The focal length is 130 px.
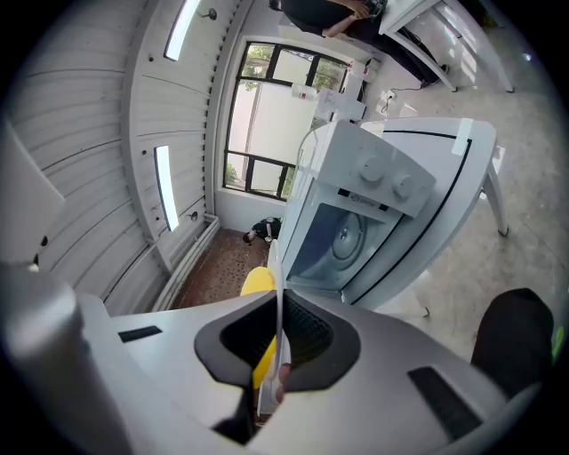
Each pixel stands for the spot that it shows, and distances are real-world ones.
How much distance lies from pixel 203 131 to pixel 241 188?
66.64 inches

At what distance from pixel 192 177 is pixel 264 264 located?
2565 mm

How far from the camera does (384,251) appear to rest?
30.3cm

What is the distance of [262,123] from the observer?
2557mm

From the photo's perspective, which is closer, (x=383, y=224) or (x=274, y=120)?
(x=383, y=224)

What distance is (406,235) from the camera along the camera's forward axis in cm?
24.8

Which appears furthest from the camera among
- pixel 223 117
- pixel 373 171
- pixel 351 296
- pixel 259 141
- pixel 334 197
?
pixel 259 141

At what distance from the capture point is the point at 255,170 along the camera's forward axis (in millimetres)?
3204

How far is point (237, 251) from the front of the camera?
327.2 centimetres

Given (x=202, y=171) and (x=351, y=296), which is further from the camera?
(x=202, y=171)

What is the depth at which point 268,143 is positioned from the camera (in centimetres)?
281.8

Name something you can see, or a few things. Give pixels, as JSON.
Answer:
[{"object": "corn", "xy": [256, 283]}]

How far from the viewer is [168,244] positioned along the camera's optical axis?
212.5 cm

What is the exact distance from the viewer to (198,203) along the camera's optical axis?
9.743 feet

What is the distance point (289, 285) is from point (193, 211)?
129.66 inches

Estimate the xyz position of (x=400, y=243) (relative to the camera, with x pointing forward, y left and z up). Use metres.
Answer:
(0.261, -0.276, -0.040)

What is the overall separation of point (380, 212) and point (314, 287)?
302 mm

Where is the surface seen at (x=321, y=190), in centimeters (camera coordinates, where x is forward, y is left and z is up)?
(24.8, -7.0, 6.8)
